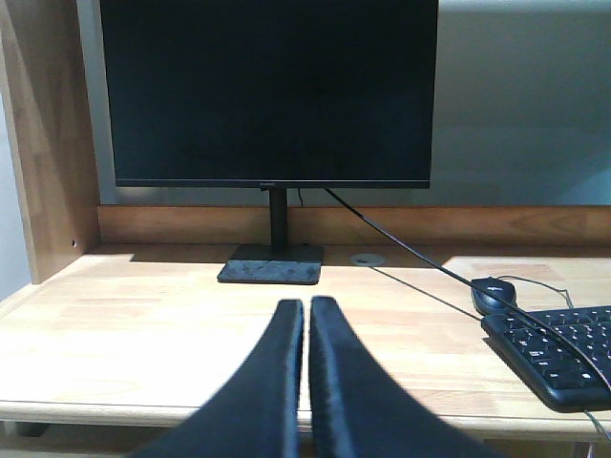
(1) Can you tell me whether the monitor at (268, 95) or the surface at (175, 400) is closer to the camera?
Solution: surface at (175, 400)
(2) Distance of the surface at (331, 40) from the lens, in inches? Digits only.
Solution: 29.2
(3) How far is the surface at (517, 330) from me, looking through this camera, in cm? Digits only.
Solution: 55.8
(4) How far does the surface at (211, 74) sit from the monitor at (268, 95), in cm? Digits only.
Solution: 9.7
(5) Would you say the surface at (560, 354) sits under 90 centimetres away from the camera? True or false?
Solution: True
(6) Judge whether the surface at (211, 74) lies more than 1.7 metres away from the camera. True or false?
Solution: False
